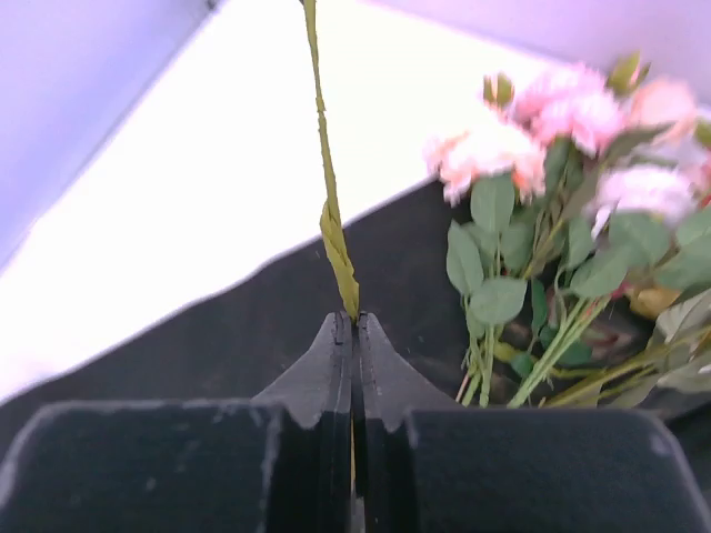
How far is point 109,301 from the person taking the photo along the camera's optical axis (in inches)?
16.39

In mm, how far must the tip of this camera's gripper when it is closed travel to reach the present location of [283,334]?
234

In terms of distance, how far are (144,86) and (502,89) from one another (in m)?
0.421

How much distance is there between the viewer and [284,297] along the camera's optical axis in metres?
0.383

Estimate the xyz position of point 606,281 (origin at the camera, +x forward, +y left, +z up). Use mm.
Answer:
(283, -164, -6)

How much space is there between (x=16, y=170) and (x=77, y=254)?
0.157 m

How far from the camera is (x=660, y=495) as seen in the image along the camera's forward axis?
3.0cm

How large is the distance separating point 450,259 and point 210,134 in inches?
11.54

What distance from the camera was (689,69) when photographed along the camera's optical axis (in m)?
0.356

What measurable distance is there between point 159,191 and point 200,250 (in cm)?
9.0

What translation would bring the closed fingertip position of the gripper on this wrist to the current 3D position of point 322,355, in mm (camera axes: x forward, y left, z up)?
(-46, 7, -2)

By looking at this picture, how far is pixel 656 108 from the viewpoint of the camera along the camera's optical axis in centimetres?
29.8

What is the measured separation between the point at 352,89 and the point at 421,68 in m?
0.073

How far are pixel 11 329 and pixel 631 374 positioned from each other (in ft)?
1.804

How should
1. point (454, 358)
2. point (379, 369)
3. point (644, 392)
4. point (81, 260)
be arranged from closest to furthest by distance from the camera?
point (379, 369), point (644, 392), point (454, 358), point (81, 260)

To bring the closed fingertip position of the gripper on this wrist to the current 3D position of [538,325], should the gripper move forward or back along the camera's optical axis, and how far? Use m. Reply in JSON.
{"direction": "forward", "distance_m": 0.159}

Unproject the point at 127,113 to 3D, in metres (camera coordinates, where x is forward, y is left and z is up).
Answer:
(0.503, 0.269, 0.186)

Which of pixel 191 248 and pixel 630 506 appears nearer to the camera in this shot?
pixel 630 506

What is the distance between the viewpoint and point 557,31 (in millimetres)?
392

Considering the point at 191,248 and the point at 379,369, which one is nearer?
the point at 379,369

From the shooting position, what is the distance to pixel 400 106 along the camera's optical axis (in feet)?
1.402

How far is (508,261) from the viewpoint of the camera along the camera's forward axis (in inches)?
12.40

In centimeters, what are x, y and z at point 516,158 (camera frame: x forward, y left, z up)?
(30.8, -11.3, 8.1)

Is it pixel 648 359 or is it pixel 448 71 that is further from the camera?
pixel 448 71

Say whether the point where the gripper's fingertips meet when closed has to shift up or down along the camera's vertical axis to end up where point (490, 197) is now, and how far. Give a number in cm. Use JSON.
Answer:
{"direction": "up", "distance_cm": 7.2}

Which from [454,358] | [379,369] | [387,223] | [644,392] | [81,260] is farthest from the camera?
[81,260]

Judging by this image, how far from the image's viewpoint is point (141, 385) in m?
0.382
